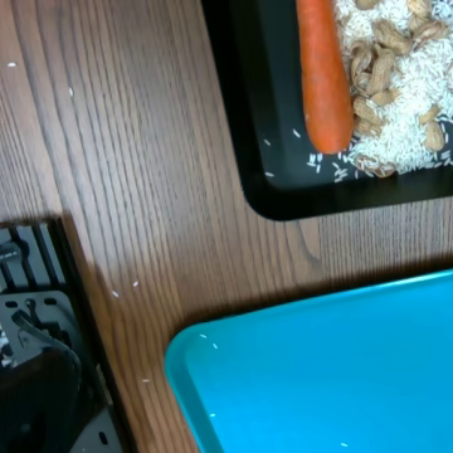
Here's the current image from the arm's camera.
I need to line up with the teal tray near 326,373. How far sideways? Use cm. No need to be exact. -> Best guess: 5 cm right.
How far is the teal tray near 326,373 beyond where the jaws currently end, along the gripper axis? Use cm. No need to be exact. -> Roughly 19 cm.
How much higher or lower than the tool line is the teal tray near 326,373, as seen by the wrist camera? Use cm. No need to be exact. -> That's 20 cm down, gripper frame.
